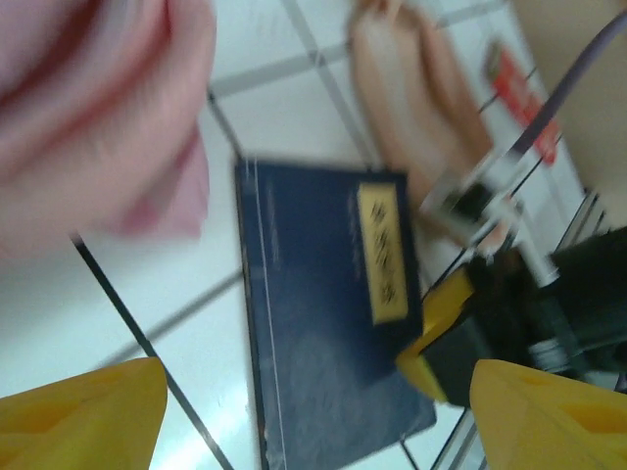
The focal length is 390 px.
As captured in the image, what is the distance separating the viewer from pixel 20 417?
0.067 metres

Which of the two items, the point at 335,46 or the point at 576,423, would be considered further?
the point at 335,46

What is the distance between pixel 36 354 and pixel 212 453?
0.306ft

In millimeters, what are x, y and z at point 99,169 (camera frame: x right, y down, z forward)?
(-72, -23, 131)

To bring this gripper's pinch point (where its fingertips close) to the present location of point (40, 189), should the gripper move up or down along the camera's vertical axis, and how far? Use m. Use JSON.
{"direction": "up", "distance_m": 0.049}

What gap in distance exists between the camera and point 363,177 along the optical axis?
277 mm

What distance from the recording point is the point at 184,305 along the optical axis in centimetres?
19.6

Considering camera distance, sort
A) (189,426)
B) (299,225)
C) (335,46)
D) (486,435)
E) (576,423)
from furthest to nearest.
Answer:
(335,46), (299,225), (189,426), (486,435), (576,423)

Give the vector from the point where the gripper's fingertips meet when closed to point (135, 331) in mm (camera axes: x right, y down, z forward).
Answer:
(-84, 10, 86)

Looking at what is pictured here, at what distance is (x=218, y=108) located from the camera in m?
0.226

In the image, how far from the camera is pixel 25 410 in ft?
0.224

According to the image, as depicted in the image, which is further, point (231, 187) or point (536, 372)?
point (231, 187)

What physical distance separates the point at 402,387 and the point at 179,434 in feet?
0.490

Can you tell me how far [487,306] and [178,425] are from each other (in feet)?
0.545

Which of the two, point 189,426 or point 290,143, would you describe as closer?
point 189,426

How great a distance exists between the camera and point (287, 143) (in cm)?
25.2

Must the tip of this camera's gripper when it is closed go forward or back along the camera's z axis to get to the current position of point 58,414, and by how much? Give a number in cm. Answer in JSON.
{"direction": "back", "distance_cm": 2.3}

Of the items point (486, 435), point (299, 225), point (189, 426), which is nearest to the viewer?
point (486, 435)

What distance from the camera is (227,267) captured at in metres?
0.213

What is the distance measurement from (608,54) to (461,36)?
251mm

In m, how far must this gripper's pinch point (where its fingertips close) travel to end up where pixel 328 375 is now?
0.147

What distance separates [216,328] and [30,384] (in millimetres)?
80

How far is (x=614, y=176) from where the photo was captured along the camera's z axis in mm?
573

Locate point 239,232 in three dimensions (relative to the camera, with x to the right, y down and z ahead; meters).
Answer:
(-0.041, -0.003, 0.220)

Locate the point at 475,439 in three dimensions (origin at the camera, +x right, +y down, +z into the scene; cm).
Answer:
(13.2, 16.3, 31.0)

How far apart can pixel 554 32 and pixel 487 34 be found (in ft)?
0.499

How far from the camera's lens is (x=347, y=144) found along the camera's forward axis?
285 millimetres
